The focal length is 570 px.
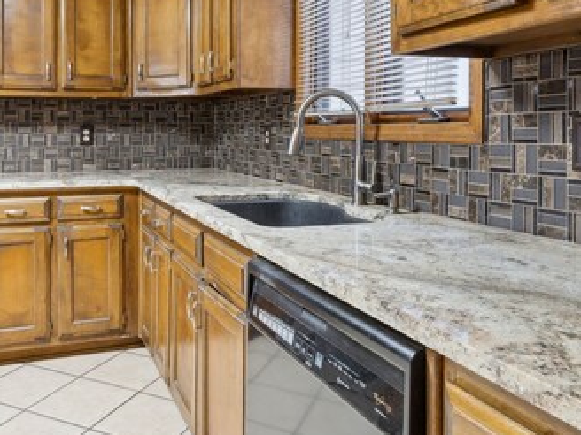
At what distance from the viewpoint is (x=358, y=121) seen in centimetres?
199

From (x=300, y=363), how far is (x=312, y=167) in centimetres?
142

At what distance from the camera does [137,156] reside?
11.8 feet

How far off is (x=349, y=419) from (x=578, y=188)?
0.77m

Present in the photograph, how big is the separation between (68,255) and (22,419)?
2.79 ft

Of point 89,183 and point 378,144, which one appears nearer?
point 378,144

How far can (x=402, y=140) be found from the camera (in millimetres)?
1943

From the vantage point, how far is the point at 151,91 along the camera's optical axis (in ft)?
10.6

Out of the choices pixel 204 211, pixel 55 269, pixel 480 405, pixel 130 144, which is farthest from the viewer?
pixel 130 144

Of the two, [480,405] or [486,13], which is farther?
[486,13]

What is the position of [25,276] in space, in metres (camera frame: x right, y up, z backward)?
(-1.35, -0.30, -2.82)

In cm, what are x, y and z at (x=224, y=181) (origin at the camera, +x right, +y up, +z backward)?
(-35, 19, -297)

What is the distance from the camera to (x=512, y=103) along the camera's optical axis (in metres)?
1.56

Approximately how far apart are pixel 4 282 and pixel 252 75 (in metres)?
1.61

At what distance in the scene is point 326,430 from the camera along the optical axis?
1191 millimetres

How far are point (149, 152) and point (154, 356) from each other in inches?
54.8

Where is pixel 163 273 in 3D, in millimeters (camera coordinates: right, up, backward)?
(-555, -238, -2465)

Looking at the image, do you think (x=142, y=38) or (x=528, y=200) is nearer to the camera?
(x=528, y=200)

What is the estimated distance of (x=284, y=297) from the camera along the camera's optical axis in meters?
1.31

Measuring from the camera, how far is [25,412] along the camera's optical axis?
7.81 feet

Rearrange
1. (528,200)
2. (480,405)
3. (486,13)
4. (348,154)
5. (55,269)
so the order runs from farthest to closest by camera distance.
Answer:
(55,269), (348,154), (528,200), (486,13), (480,405)

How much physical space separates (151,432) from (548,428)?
6.16ft

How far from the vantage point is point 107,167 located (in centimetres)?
353
